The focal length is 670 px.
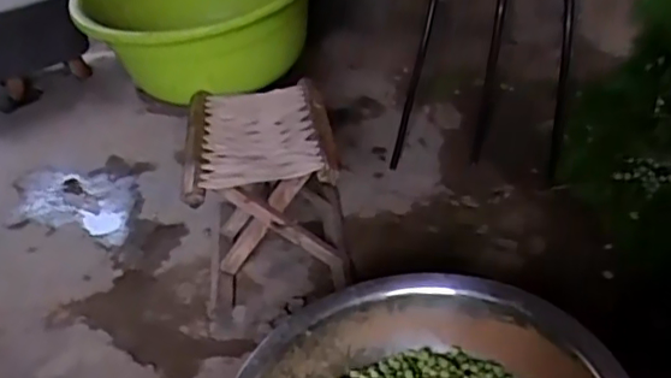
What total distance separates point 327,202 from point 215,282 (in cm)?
25.3

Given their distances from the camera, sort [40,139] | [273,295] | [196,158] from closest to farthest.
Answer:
[196,158]
[273,295]
[40,139]

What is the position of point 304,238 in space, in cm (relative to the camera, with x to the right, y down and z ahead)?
(-5.1, 8.3, 111.3)

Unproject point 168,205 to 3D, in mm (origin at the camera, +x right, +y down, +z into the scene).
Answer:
(-338, 33, 1360)

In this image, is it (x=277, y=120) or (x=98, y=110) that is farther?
(x=98, y=110)

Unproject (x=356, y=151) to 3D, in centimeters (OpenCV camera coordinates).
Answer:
(4.4, -8.0, 141.2)

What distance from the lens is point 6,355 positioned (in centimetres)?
109.6

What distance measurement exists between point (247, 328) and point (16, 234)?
57.5cm

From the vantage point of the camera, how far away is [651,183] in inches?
43.56

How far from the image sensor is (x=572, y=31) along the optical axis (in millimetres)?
1284

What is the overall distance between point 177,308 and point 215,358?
0.477 feet

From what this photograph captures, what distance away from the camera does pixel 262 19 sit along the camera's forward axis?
1.003 m

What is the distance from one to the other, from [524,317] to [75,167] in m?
1.163

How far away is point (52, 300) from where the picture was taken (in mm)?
1192

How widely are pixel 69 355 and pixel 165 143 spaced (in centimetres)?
64.6

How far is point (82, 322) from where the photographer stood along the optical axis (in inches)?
44.86

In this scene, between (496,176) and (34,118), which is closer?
(496,176)

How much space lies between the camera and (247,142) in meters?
1.040

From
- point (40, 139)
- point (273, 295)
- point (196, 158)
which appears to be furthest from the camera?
point (40, 139)

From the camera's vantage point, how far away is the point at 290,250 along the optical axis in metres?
1.225

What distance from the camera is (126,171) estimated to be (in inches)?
59.68

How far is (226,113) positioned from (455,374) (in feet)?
1.764

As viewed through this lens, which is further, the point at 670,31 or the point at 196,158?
the point at 670,31
